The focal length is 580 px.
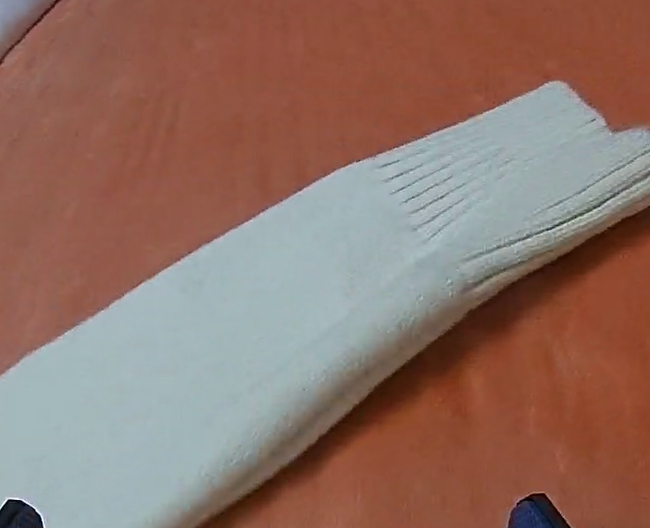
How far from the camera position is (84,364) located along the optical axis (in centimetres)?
22.4

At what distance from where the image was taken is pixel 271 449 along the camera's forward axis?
16.9cm

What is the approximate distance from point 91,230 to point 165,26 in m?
0.275

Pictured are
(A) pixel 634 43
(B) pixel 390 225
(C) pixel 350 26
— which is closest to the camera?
(B) pixel 390 225

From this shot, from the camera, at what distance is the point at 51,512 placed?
18.2 centimetres

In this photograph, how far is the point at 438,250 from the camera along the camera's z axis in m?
0.180

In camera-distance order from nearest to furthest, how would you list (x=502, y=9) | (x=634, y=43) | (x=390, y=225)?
(x=390, y=225)
(x=634, y=43)
(x=502, y=9)

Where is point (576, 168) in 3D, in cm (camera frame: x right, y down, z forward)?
(8.5, -3.4, 18.1)

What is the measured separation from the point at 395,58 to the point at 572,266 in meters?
0.173

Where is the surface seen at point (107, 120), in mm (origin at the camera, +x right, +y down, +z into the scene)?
(-165, -116, 420)

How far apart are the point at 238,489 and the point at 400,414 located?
0.183 ft

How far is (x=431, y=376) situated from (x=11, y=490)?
0.172m

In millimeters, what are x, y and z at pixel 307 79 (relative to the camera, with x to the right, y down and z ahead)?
(-9, -108, 328)

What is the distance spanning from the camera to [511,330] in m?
0.180

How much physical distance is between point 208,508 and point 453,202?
0.128 metres

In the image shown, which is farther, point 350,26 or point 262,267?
point 350,26

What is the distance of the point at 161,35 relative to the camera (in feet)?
1.613

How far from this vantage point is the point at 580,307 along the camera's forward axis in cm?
17.5

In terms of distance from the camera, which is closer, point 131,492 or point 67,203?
point 131,492

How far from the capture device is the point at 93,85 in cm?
48.8

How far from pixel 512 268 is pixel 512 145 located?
0.054 meters

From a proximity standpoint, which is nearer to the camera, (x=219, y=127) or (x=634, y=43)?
(x=634, y=43)

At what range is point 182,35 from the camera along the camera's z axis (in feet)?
1.536
